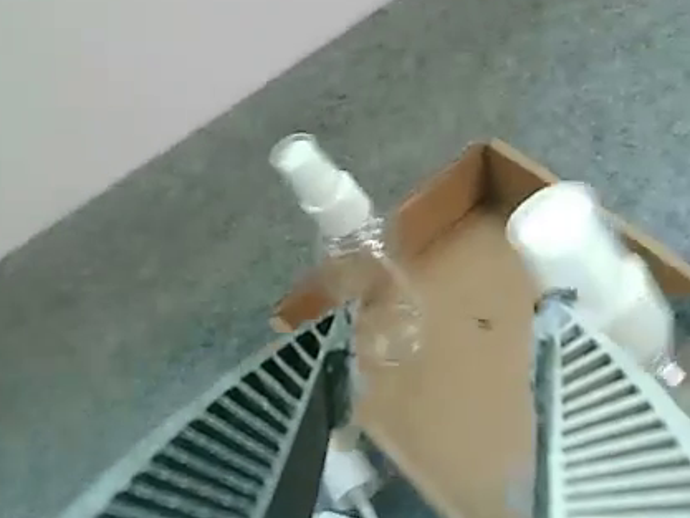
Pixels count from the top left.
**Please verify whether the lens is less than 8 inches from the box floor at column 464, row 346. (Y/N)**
N

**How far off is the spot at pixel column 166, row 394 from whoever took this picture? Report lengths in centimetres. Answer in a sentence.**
The distance from the camera to the spot at pixel column 166, row 394 is 40.9 centimetres.

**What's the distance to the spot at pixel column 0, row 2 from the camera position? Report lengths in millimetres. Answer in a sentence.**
The z-distance from the camera to the spot at pixel column 0, row 2 is 407 millimetres.

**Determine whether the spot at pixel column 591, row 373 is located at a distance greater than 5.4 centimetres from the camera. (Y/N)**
Y

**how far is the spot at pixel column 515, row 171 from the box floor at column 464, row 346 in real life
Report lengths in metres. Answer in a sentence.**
The straight-line distance between the box floor at column 464, row 346 and the spot at pixel column 515, row 171 is 0.094 metres.

